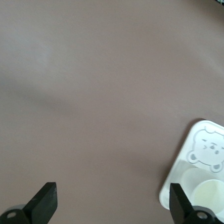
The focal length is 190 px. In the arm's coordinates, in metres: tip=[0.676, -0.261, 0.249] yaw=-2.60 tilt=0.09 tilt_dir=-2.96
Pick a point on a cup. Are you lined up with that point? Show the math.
Cup: at (211, 196)
Spot straight below the gripper: (110, 136)
Gap right in the picture ≈ 0.195 m
Gap up in the picture ≈ -0.116 m
Picture right, in the arm's axes = (cos(yaw), sin(yaw)) = (cos(-2.60), sin(-2.60)) = (-0.857, -0.516)
Picture up, in the arm's axes = (-sin(yaw), cos(yaw)) = (0.516, -0.857)
Move = gap right × picture right + gap up × picture up = 0.195 × (-0.857, -0.516) + (-0.116) × (0.516, -0.857) = (-0.227, -0.001) m
Goal = tip + move = (0.676, -0.261) + (-0.227, -0.001) = (0.449, -0.262) m
Length of the move = √((-0.227)² + (-0.001)²) = 0.227 m
Lined up (within 0.02 m)? 0.227 ≥ 0.02, so no
